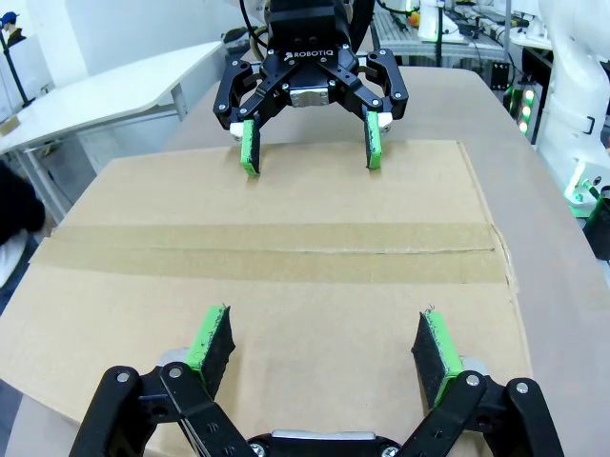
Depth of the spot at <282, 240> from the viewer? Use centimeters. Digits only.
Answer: 21.1
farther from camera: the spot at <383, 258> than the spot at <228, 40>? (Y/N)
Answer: N.
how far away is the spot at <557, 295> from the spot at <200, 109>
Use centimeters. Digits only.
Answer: 66.5
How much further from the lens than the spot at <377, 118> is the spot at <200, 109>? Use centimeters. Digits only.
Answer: 40.6
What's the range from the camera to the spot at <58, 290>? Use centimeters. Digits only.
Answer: 19.4
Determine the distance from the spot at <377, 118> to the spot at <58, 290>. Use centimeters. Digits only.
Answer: 26.0
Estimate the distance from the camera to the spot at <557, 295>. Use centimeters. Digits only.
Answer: 25.9
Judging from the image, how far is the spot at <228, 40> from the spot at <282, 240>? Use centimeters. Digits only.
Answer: 270.2
